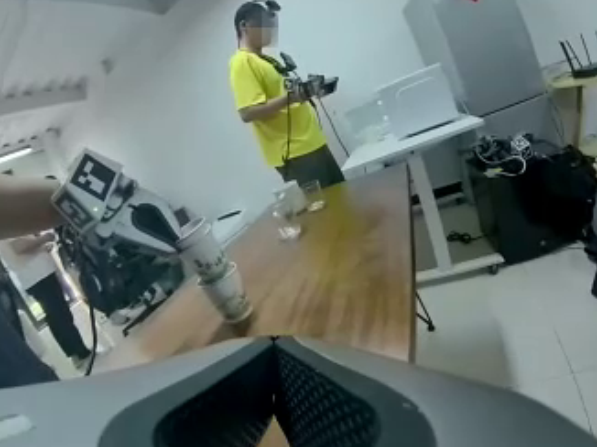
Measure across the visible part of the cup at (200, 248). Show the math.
Physical span ≈ 9.4 cm
Edges: (189, 225), (215, 278)
Span in the image = sqrt((215 - 189)^2 + (278 - 225)^2) = 59 px
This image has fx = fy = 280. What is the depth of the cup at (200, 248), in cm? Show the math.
Distance = focal length * physical span / span in the image = 280 * 9.4 / 59 = 44.6 cm
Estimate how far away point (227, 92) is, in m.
2.524
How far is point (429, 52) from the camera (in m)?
1.534
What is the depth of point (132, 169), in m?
3.481
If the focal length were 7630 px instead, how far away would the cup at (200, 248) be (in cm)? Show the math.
Distance = focal length * physical span / span in the image = 7630 * 9.4 / 59 = 1215.6 cm
